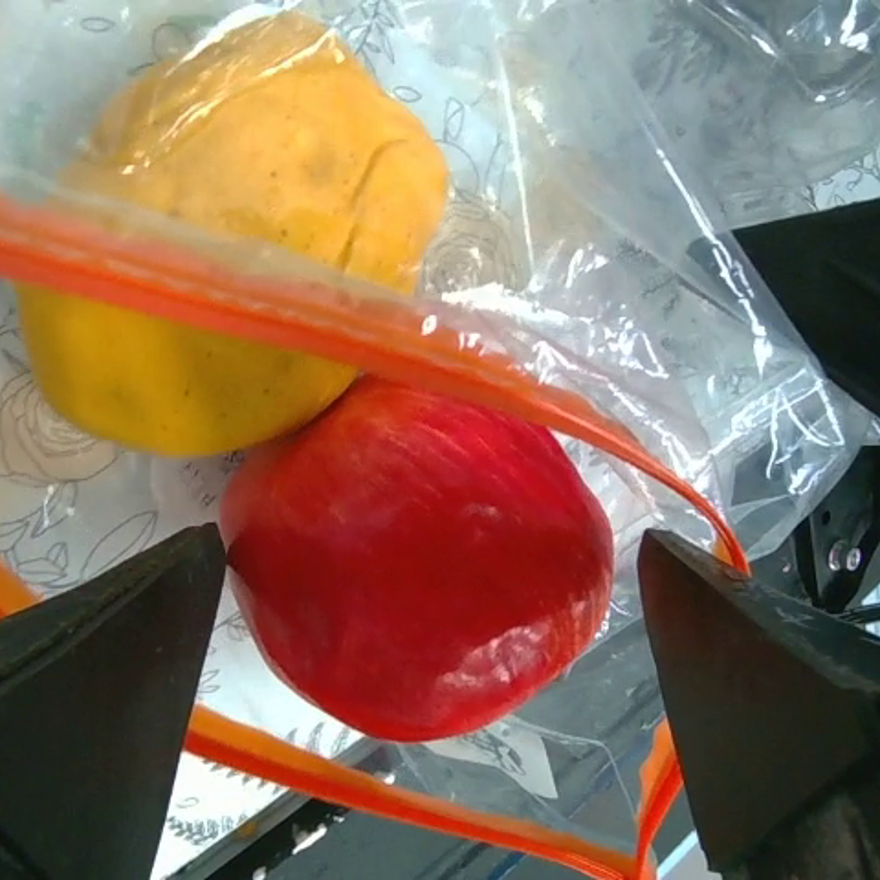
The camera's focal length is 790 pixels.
If I poke the left side of the glossy red apple, as seen in the image, does it move closer to the yellow pepper at pixel [253, 142]?
A. yes
B. no

B

Suppose a hand passes sideways just in front of the lens, blocking the glossy red apple earlier than the yellow pepper at pixel [253, 142]. From which side, left or right, did it enter?
A. left
B. right

B

